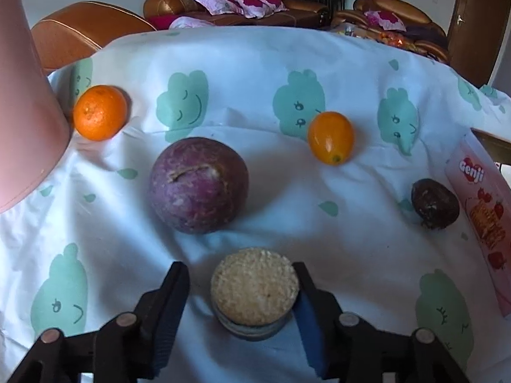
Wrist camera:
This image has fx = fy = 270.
**Question:** Which way would a fan aimed from the dark wrinkled fruit at (436, 203) at the purple fruit at (198, 185) push the air, right or left as seen by the camera?
**Answer:** left

**Question:** If the dark wrinkled fruit at (436, 203) is handed over to where the oval orange fruit at (330, 137) sits, which way does it travel in the image, right or left?
**Answer:** left

**Question:** If this image were projected onto a thin translucent screen, which side of the purple fruit at (198, 185) would the oval orange fruit at (330, 137) seem to be on, left or right, to someone standing beside the projector?
**Answer:** right

